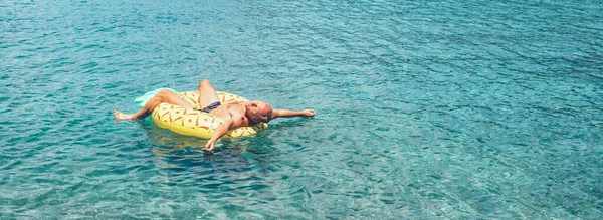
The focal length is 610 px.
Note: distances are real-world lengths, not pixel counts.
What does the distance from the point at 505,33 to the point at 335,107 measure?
820 centimetres

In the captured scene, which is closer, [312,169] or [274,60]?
[312,169]

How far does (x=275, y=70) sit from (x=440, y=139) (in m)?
4.90

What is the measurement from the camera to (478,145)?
8.95 metres

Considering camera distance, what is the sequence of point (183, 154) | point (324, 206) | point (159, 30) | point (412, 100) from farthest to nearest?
1. point (159, 30)
2. point (412, 100)
3. point (183, 154)
4. point (324, 206)

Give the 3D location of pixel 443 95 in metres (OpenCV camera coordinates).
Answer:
(2.66, -0.26, 11.36)

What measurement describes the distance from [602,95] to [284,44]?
7451 millimetres

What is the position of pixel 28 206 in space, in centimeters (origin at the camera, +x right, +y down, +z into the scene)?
(-299, 106, 667)

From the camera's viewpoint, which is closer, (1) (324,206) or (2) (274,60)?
(1) (324,206)

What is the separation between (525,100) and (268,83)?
487cm

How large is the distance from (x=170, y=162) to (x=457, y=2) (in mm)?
16056

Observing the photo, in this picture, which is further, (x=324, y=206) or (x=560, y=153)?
(x=560, y=153)

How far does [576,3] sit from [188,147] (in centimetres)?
1757

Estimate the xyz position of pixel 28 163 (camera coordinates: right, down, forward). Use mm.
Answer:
(-3549, 693, 7906)

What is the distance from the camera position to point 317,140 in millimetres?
9047

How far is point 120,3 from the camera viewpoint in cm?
2128

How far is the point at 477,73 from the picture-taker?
12.8 meters

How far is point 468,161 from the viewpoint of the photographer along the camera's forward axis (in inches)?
329

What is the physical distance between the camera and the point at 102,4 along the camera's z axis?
20938 mm

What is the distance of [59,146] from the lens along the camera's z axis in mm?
8562

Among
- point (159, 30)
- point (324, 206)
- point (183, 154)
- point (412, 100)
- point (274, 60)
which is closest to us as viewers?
point (324, 206)

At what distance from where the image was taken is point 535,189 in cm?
751

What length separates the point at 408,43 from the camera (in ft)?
51.1
